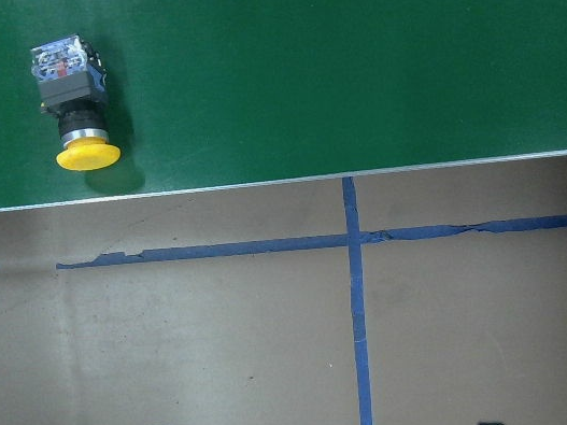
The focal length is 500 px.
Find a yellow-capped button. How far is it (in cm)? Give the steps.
Pixel: (84, 153)
Opposite edges: (59, 153), (119, 153)
Size in pixels = 119 − 59 = 60 px
Physical size ≈ 3.6 cm
Depth = focal length × physical size / size in pixels = 500 × 3.6 / 60 = 30.0 cm
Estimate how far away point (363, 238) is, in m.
0.402
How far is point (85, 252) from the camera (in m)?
0.413
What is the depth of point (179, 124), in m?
0.333
